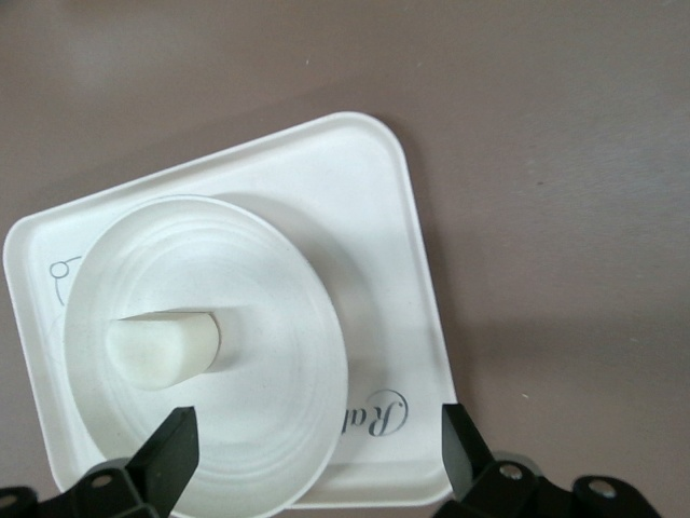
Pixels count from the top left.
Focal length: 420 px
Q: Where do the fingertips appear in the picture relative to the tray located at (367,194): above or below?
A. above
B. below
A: B.
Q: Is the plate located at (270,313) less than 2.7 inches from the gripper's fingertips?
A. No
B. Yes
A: A.
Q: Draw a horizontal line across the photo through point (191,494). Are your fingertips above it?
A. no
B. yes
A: B.
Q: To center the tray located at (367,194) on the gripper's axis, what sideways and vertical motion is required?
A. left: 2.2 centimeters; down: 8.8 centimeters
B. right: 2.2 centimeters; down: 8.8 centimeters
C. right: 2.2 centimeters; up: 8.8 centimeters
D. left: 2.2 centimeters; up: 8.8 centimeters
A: C.
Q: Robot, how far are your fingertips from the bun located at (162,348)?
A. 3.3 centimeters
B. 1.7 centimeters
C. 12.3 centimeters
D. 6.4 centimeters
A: C.
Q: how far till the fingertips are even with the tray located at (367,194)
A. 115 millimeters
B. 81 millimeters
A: B.
